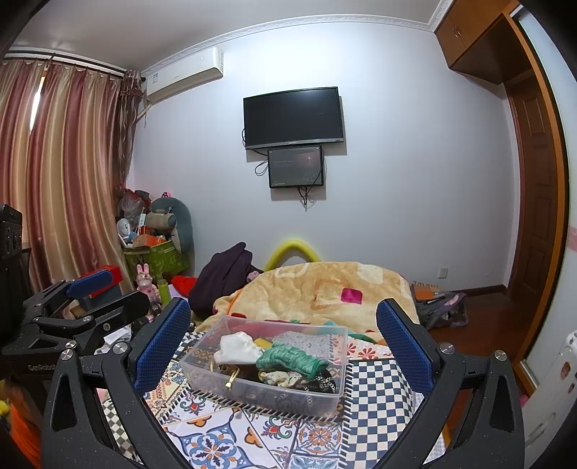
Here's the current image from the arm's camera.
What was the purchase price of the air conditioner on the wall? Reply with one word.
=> Unknown
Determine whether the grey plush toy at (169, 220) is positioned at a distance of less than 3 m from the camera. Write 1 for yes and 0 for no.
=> 1
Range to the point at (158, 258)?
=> I'd say 1.54 m.
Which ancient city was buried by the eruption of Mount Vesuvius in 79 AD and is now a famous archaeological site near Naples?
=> The city was Pompeii.
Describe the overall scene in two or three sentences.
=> A black robotic gripper with blue pads reaches toward a clear plastic bin holding bunched-up cloth items. Behind the bin are a peach-coloured blanket and assorted belongings, with striped curtains to the left and a brown wooden door to the right. Two dark screens hang on the pale wall.
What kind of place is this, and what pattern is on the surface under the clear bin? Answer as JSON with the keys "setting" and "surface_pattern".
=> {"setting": "indoor room", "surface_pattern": "decorative tiles and checks"}
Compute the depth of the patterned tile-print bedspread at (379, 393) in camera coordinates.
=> The camera is 0.28 m from the patterned tile-print bedspread at (379, 393).
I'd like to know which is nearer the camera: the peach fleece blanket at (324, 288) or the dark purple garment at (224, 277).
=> The peach fleece blanket is the nearer one.
